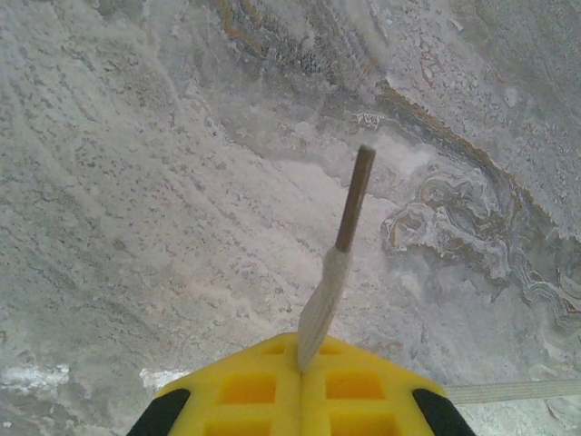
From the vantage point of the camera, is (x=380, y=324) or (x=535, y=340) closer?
(x=380, y=324)

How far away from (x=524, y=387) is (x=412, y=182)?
0.587ft

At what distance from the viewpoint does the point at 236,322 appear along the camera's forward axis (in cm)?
14.1

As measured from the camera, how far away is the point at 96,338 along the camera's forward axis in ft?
0.39

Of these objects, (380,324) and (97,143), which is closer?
(97,143)

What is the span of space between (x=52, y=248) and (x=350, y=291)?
11.7 cm

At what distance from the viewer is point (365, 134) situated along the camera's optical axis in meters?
0.15

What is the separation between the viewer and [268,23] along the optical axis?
0.13 meters

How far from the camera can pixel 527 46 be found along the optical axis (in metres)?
0.19

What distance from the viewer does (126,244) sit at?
119mm

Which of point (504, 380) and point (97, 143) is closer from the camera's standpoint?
point (97, 143)

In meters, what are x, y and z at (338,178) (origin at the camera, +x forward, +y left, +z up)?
(0.151, -0.018, 0.017)

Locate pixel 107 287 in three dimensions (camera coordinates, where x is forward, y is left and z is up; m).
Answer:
(0.118, 0.063, -0.023)

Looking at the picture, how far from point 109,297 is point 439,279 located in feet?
0.51

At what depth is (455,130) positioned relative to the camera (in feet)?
0.58

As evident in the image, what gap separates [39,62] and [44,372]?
9.6cm

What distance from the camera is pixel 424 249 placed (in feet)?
0.59

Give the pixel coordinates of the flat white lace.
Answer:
(324, 294)
